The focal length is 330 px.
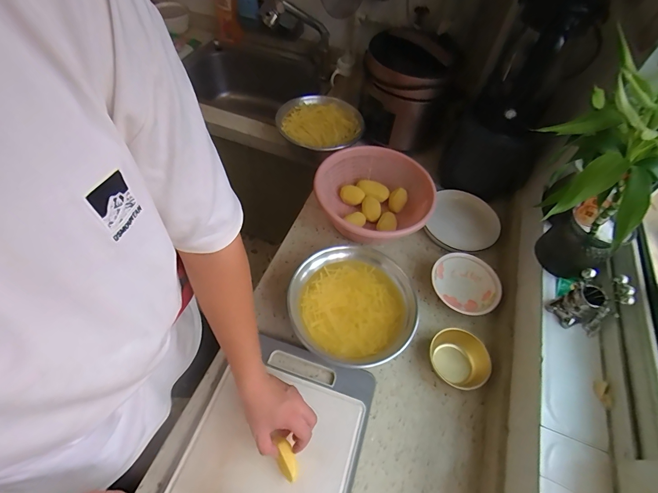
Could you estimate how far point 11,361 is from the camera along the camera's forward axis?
22.0cm

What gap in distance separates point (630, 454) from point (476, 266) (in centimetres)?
40.3

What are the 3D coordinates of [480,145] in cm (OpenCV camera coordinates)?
(40.3, -26.7, 88.1)

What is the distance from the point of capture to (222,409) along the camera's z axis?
0.60 metres

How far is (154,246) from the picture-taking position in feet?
1.00

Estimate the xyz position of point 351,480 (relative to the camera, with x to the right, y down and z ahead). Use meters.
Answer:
(0.038, 0.393, 0.556)

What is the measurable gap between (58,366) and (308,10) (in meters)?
1.23

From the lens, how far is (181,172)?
0.31 meters

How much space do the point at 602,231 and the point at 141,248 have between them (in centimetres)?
70.1

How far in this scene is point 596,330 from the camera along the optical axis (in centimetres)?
57.2

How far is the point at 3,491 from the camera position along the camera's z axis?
0.39 metres

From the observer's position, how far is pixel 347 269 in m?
0.73

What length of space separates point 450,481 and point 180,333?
516 millimetres

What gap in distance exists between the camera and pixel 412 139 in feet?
3.46

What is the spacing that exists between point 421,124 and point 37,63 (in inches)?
37.99

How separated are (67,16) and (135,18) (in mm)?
47

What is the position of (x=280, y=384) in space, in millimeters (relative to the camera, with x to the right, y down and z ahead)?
(-79, 226, 543)

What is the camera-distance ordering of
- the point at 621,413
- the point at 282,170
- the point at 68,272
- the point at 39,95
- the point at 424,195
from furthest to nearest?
1. the point at 282,170
2. the point at 424,195
3. the point at 621,413
4. the point at 68,272
5. the point at 39,95

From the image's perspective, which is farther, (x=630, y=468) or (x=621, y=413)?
(x=621, y=413)

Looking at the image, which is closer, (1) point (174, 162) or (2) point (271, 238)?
(1) point (174, 162)

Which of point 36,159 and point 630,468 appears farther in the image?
point 630,468

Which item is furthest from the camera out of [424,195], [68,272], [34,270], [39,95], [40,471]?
[424,195]

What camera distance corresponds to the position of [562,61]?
2.367 feet
